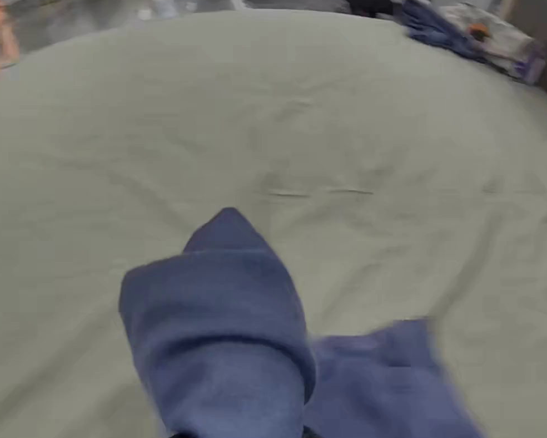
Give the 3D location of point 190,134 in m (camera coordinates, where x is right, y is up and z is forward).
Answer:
(-0.117, 0.125, 0.443)

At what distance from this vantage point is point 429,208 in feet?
1.275

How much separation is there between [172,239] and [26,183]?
0.279 metres

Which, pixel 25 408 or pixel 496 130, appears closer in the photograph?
pixel 25 408

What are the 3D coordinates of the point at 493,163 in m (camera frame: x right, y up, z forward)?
(0.384, 0.113, 0.473)

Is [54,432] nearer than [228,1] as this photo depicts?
Yes

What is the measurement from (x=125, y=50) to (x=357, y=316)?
2.497 ft

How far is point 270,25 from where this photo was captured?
2.452 feet

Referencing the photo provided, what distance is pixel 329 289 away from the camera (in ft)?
1.011

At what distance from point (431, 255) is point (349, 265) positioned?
10.8 cm

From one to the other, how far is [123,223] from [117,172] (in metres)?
0.094

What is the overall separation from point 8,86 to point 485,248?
3.584 ft

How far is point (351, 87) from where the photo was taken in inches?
21.92

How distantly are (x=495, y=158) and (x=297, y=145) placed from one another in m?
0.371

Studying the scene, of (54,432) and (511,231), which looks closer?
(54,432)

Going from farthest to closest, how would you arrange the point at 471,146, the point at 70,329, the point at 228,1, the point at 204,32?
the point at 228,1 → the point at 204,32 → the point at 471,146 → the point at 70,329

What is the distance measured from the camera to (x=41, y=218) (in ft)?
1.129

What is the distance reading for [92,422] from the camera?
0.208m

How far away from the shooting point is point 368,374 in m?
0.228

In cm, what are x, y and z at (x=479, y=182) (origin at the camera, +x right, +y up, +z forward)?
(32.3, 7.0, 43.6)

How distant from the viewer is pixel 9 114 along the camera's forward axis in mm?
517

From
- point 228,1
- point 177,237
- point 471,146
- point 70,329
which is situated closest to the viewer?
point 70,329

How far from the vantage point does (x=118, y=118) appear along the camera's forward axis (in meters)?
0.472
